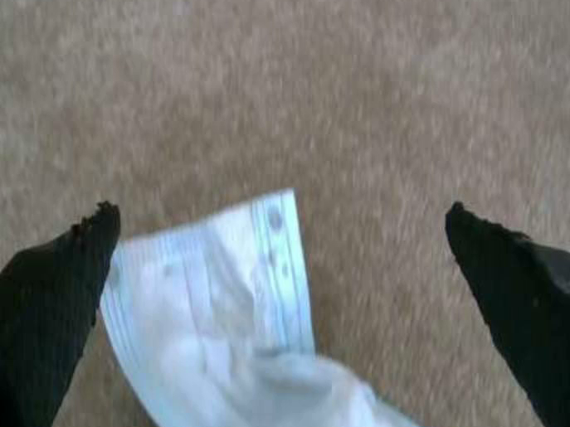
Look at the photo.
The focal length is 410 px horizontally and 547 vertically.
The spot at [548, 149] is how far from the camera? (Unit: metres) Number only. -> 0.278
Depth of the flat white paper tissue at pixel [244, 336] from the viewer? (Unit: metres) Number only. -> 0.156
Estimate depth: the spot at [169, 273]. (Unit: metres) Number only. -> 0.157
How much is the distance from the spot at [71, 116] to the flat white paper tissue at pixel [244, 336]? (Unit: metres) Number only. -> 0.135
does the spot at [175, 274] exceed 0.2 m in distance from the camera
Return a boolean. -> false
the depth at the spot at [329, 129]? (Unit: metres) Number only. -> 0.245
